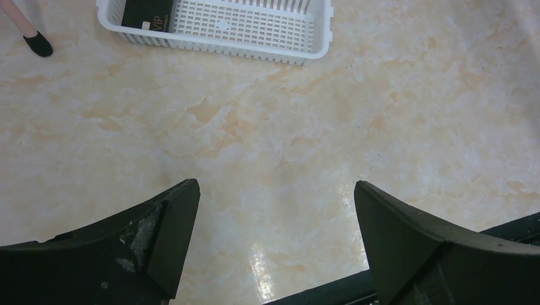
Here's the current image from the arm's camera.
How far do I shift left or right to line up with the basket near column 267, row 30, in cm? A rough figure will do. Answer in JSON. Positive means right.
=> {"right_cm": -1}
Compute the distance along the gripper's forward axis from the finger tips to the basket. (Unit: cm) A rough figure will do. Answer in JSON.
=> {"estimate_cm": 29}
